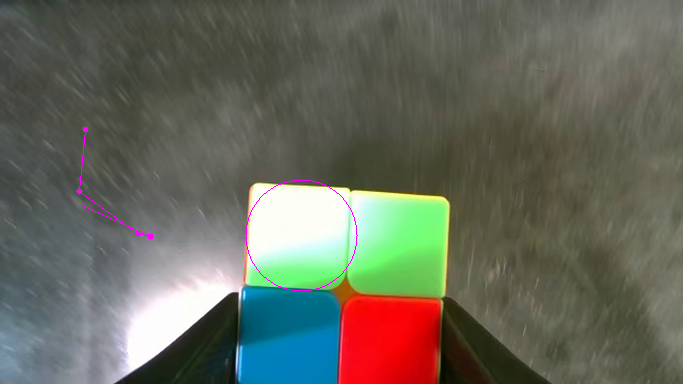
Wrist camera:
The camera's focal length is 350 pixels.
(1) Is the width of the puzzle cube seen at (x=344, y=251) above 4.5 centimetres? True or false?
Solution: false
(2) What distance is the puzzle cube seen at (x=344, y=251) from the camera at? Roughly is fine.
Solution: 8 centimetres
